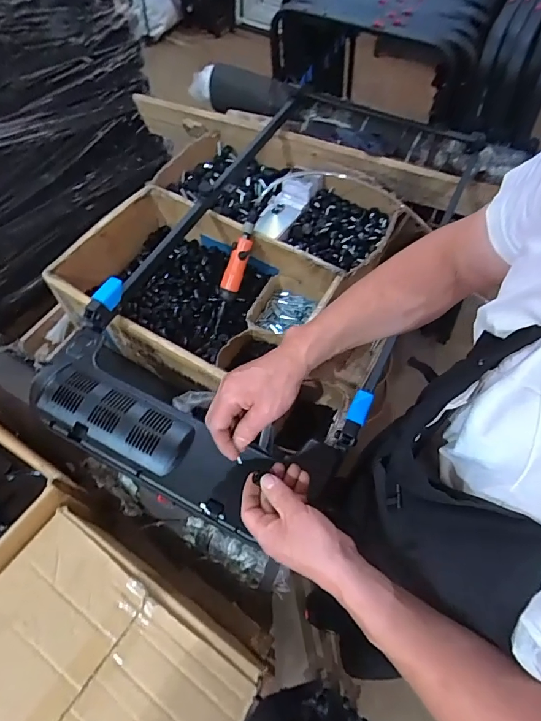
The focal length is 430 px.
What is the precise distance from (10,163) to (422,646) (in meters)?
1.657

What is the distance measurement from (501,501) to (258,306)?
692mm

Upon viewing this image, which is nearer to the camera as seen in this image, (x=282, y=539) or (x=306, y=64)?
(x=282, y=539)

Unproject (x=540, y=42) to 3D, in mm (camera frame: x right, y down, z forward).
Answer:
(581, -684, 929)

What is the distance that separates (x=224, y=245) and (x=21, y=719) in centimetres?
87.8

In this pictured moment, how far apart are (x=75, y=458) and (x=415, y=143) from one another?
1034 mm

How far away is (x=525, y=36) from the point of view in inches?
36.54

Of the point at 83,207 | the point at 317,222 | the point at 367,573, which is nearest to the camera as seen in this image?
the point at 367,573

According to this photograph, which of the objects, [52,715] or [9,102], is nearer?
[52,715]

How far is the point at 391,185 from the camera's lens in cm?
108.1

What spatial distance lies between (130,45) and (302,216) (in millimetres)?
995

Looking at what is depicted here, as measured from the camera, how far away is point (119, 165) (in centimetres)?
169.5

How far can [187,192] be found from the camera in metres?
1.155

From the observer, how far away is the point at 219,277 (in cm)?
102.5

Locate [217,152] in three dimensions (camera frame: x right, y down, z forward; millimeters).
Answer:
(-150, -588, 1224)

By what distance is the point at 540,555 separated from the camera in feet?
0.944

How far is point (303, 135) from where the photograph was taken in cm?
109.5

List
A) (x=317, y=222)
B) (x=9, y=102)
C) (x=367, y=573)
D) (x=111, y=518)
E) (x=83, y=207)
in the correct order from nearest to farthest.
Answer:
(x=367, y=573) < (x=111, y=518) < (x=317, y=222) < (x=9, y=102) < (x=83, y=207)

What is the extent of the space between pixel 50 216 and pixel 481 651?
176.5cm

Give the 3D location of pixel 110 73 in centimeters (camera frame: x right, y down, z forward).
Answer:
(-55.4, -99.3, 149.4)

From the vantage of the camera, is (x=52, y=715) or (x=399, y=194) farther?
(x=399, y=194)

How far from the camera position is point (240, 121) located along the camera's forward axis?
1.151 m

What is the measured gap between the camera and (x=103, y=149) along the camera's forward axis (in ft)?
5.310
